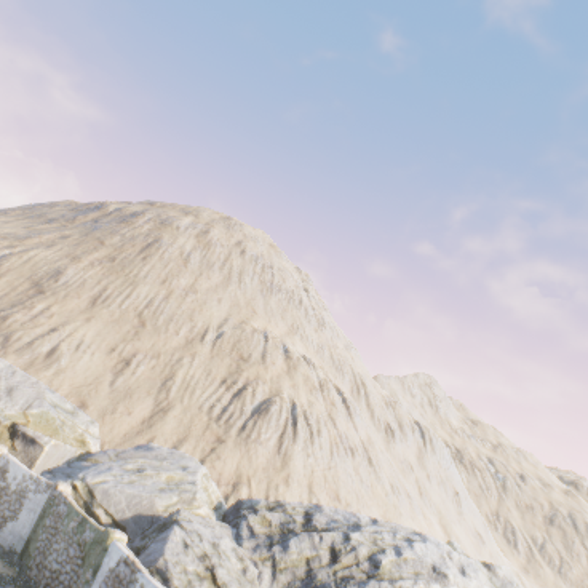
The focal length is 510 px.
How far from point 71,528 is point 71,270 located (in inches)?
2089

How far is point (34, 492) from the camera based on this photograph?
2421cm

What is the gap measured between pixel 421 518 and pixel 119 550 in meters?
54.4

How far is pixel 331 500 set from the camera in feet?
166

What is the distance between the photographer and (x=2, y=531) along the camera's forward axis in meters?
24.1

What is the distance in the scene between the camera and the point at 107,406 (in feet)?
164

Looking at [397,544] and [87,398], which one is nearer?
[397,544]

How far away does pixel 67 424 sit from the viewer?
106ft

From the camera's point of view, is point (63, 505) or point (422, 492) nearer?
point (63, 505)

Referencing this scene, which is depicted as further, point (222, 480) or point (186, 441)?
point (186, 441)

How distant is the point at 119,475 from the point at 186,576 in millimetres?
8425

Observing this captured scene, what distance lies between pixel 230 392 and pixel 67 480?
3274cm

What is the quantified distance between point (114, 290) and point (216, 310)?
1465cm

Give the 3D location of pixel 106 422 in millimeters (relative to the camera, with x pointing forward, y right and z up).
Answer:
(47790, -16995, -11460)

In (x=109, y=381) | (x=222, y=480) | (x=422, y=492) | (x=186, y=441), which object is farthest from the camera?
(x=422, y=492)

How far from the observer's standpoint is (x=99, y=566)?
709 inches

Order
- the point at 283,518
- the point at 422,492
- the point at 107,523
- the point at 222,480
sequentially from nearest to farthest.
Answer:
the point at 107,523 < the point at 283,518 < the point at 222,480 < the point at 422,492

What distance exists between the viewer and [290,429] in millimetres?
54761

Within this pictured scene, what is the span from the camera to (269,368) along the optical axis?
65.6m

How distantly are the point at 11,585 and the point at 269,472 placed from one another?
30649 mm

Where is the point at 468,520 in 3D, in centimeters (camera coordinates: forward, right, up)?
(7757, 2532, -3232)

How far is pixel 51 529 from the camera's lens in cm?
2176

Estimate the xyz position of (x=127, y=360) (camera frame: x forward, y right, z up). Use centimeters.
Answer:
(5695, -1824, -705)
